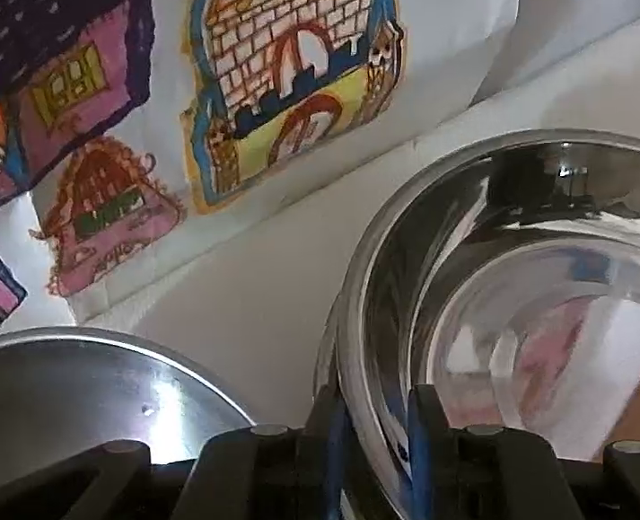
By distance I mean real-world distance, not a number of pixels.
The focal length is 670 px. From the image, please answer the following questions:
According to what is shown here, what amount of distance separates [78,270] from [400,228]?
0.323ft

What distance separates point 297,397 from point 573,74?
209mm

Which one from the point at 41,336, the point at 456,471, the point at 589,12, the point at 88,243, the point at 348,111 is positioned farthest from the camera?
the point at 589,12

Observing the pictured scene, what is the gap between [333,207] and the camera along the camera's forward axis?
248mm

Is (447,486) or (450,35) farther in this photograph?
(450,35)

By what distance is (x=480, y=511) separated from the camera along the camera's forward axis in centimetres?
9.7

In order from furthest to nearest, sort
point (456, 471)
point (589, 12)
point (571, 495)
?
point (589, 12)
point (456, 471)
point (571, 495)

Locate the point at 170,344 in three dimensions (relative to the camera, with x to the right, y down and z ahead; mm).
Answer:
(-49, 27, 215)

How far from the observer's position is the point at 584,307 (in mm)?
206

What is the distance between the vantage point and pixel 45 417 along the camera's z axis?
164mm

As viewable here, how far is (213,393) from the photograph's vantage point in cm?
15.7

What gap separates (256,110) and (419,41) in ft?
0.217

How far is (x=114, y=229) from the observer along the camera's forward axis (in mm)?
196

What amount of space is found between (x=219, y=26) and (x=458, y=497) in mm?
133

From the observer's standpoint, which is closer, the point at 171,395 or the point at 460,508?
the point at 460,508

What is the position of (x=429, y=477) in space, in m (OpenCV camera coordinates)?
(0.017, 0.035, 0.103)

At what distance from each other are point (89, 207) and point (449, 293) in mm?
110

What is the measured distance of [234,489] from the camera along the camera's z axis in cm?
8.5

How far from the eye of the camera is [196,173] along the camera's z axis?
203 millimetres

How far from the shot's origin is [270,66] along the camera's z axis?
192mm

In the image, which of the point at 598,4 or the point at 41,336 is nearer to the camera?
the point at 41,336

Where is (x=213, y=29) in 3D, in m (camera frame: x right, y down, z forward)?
(-0.029, -0.061, 0.171)
